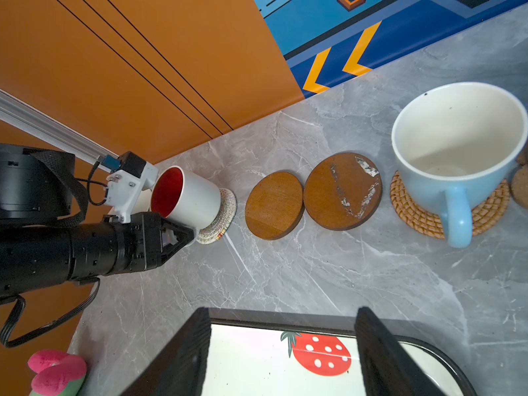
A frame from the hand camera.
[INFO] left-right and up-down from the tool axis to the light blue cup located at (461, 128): Right by 16.2 centimeters / up by 4.5 centimeters
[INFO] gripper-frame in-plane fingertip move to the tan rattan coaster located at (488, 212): Right by 20.4 centimeters / down by 2.9 centimeters
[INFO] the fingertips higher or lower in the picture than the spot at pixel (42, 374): Higher
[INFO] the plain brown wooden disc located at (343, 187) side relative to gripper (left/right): Right
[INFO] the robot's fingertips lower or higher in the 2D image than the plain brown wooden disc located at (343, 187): Lower
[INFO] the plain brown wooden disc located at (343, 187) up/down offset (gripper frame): Down by 4.5 centimeters
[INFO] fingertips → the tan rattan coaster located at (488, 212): 24.0 centimeters
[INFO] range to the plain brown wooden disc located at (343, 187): 30.6 centimeters
